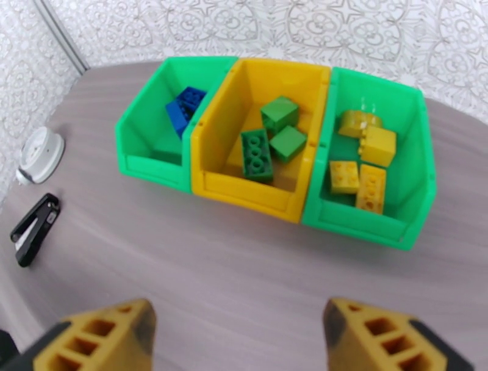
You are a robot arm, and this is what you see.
**how far in front of the tool tip is the adjacent yellow-orange plastic bin at column 256, row 82, along the approach**
0.294 metres

**From the fingertips, how far forward (along the gripper axis) is the green plastic bin at column 399, row 103?**
0.214 metres

**Estimate the camera's range to the green brick at column 288, row 142.**
0.298 metres

**What's the distance from my viewpoint to the blue lego at column 179, row 113?**
0.339 metres

**In which direction and by how much should the end effector translate sideways to align with the blue lego at column 179, row 113?**
Left 0.090 metres

